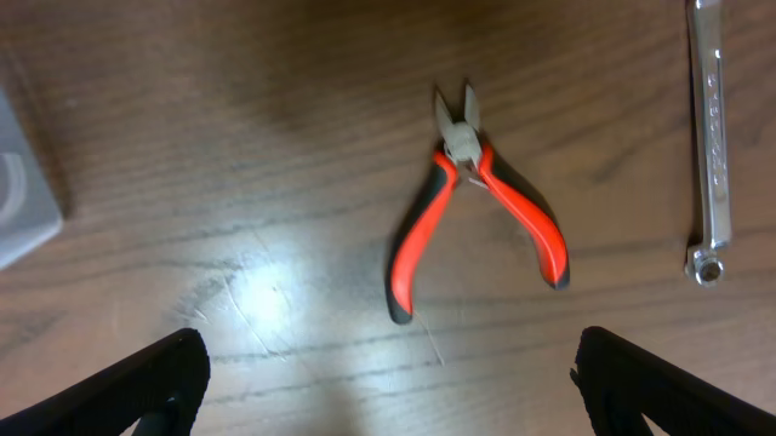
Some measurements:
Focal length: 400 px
displacement to the blue-and-white screwdriver box at (x=30, y=216), fingertip origin, gripper axes
I need it in centimetres. A rough figure will do.
Answer: 15 cm left; 0 cm up; 8 cm forward
Along the approach axis only, how far from the fingertips to the silver wrench at (x=705, y=268)? I need it in centimetres. A rough figure will do.
Answer: 10 cm
